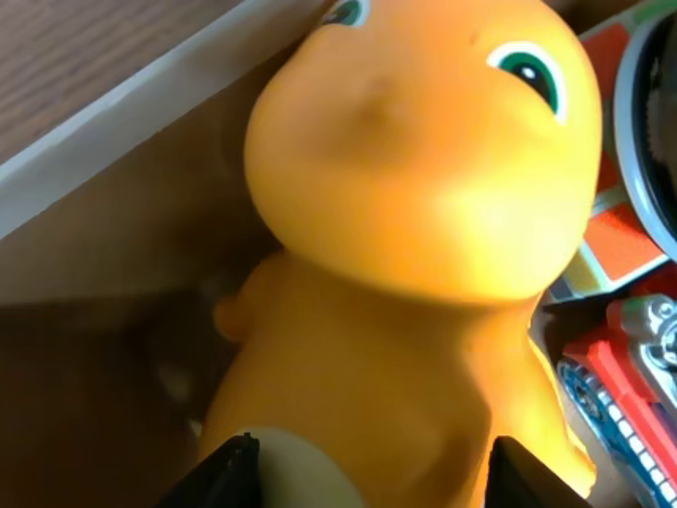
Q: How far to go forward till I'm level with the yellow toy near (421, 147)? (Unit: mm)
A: 6mm
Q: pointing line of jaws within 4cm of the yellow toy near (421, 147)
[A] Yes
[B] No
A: B
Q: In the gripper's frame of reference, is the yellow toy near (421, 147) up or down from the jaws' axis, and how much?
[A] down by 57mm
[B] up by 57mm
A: B
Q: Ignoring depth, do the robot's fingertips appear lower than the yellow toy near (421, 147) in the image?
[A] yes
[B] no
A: A
